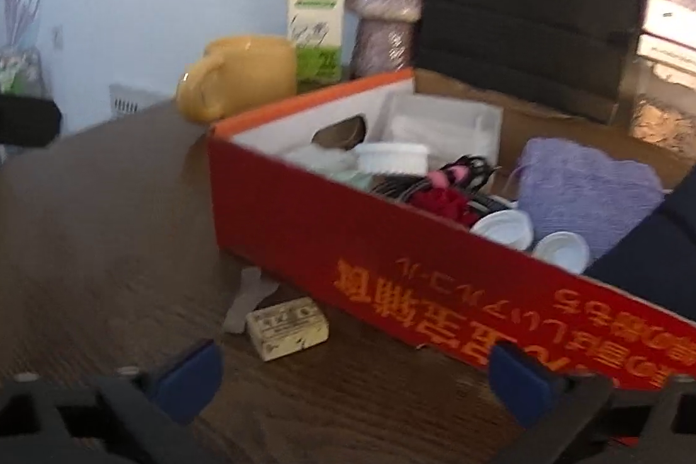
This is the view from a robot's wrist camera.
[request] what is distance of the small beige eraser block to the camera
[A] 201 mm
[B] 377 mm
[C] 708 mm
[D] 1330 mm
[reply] A
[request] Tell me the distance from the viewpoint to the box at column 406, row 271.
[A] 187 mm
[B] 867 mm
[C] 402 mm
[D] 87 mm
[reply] A
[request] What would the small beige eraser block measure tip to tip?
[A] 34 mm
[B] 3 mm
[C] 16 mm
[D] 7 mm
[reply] A
